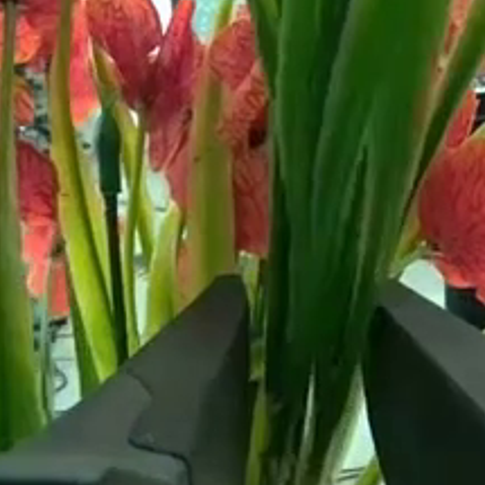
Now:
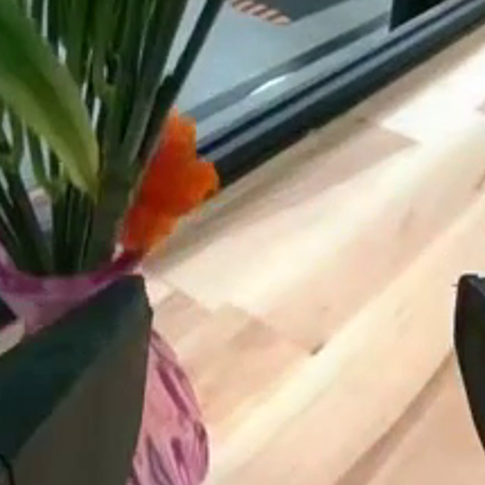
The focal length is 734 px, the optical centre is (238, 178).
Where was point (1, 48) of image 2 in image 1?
moved
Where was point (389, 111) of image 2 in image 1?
out of view
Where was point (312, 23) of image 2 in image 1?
hidden
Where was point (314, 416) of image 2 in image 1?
out of view
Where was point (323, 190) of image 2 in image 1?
out of view
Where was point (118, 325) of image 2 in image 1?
on the gripper
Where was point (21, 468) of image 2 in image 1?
on the gripper
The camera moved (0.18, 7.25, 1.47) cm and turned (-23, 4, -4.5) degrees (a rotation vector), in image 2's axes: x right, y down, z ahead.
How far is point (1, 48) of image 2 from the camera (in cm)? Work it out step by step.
In image 1: it moved, so can't triangulate
Estimated depth ~ 9.9 cm
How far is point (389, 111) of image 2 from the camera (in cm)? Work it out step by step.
In image 1: out of view, so can't triangulate
Estimated depth ~ 42.6 cm
